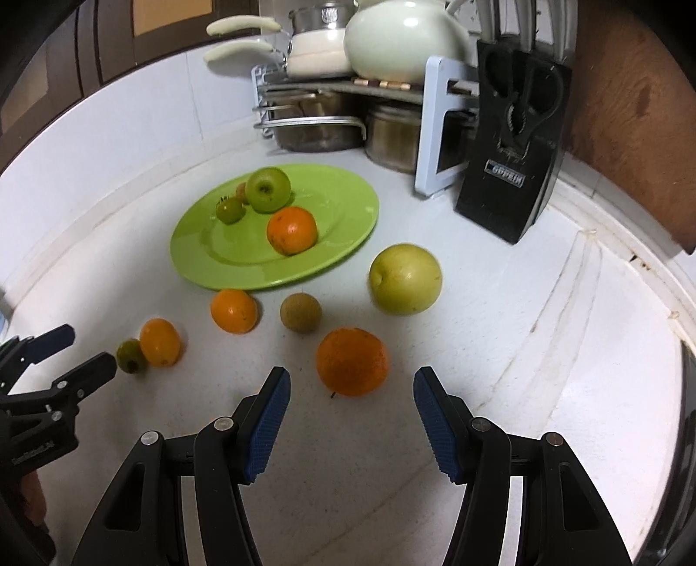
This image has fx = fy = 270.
<question>Would sliding the small green fruit at [131, 360] a little rightward in the image bring it nearer to the orange at [351, 356]?</question>
<answer>Yes</answer>
<question>Should I tell a person facing the camera to turn to their left from the orange at [351, 356] to find the black knife block at [508, 183]?</question>
<answer>Yes</answer>
<question>Cropping away the lower part of the picture bit by bit, which of the orange at [351, 356] or the black knife block at [508, 183] is the last to remain?</question>
<answer>The black knife block</answer>
<question>In a re-render with exponential distance fog, which would show stronger contrast, the small green fruit at [131, 360] or the black knife block at [508, 183]?</question>
<answer>The small green fruit</answer>
<question>Reading this photo left to right like a line of text, which comes first, the small green fruit at [131, 360] or the black knife block at [508, 183]?</question>
<answer>The small green fruit</answer>
